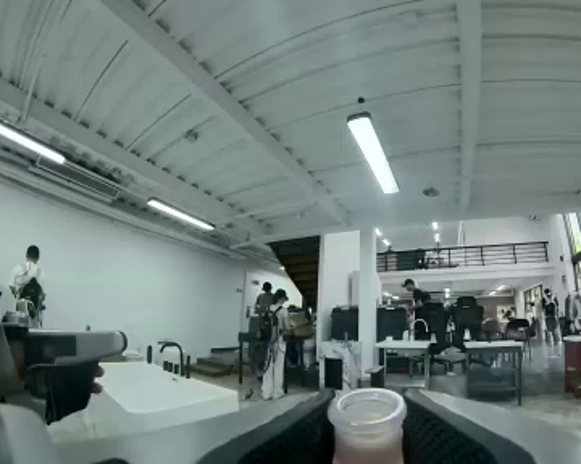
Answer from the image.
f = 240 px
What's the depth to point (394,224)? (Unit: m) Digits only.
3.968

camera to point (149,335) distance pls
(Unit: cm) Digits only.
492.5

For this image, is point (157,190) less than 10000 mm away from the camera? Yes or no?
Yes.

